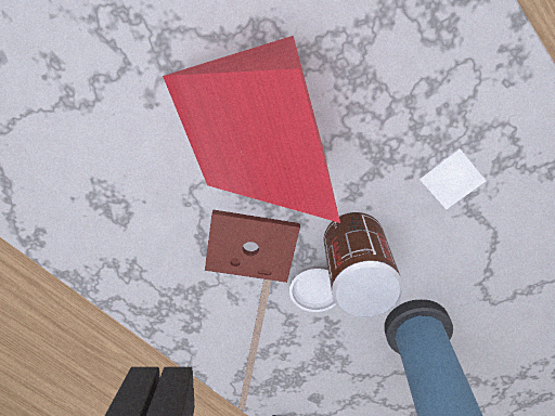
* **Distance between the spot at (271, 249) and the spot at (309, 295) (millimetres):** 92
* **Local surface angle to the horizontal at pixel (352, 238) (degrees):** 90
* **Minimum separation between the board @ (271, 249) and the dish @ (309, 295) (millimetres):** 5
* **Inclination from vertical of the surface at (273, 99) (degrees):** 42
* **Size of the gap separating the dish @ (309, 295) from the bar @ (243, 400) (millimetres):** 25
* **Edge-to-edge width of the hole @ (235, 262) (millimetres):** 13
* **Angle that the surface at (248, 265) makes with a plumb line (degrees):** 90
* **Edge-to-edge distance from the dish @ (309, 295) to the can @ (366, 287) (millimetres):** 13
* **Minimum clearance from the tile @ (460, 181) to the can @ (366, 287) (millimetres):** 69
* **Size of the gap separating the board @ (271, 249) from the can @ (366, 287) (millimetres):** 32
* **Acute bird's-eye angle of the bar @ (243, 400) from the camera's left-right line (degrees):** 80
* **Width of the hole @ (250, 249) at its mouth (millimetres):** 21
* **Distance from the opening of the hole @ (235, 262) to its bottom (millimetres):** 5
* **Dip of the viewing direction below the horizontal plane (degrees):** 61
